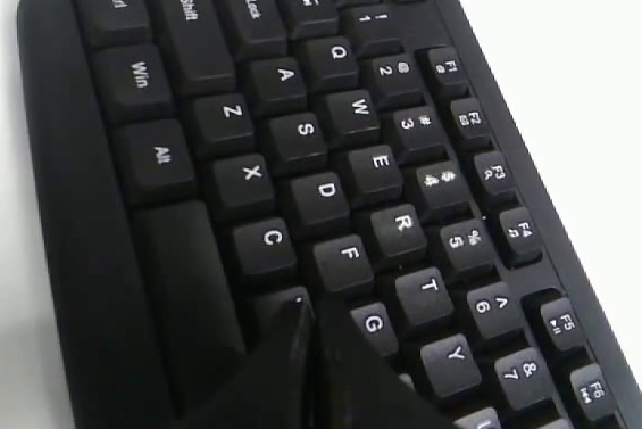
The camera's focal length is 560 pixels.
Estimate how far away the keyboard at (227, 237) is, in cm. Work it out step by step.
Real span ≈ 15.0 cm
Endpoints: (44, 237), (566, 237)
Span in the image = 566 - 44 = 522 px
Depth = focal length × real span / span in the image = 560 × 15.0 / 522 = 16.1 cm
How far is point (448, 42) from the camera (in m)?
0.190
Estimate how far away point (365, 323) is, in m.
0.145
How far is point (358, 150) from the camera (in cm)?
16.2
